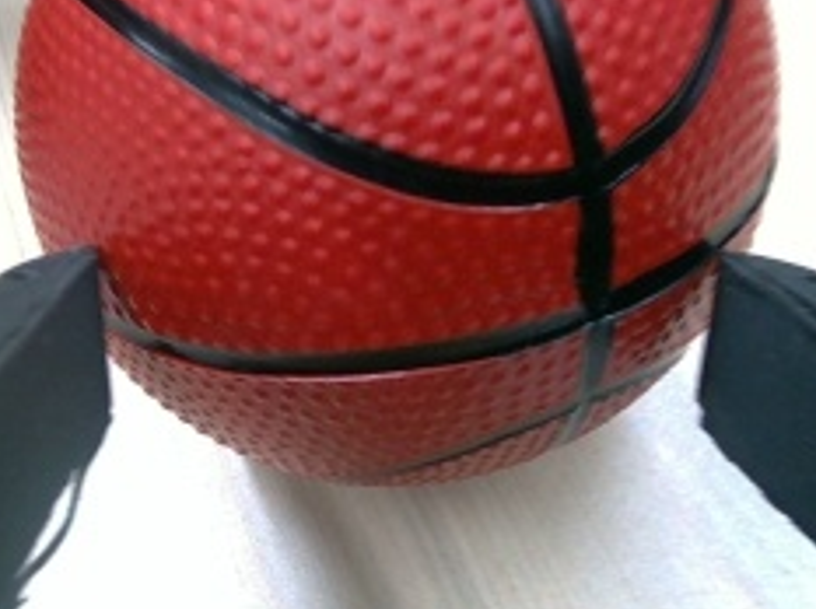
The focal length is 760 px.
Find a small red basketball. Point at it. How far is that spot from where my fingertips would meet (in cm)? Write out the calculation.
Where the fingertips would meet: pixel (395, 282), depth ≈ 11.2 cm
Small red basketball: pixel (393, 68), depth ≈ 8.3 cm
Forward = object depth − fingertip depth = 8.3 − 11.2 = -2.9 cm
Right of the fingertips ≈ -0.2 cm
Down from the fingertips ≈ -2.5 cm
Distance = √(forward² + right² + down²) = √((-2.9)² + (-0.2)² + (-2.5)²) = 3.8 cm
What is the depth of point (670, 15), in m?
0.083
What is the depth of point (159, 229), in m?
0.095
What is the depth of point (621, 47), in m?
0.081
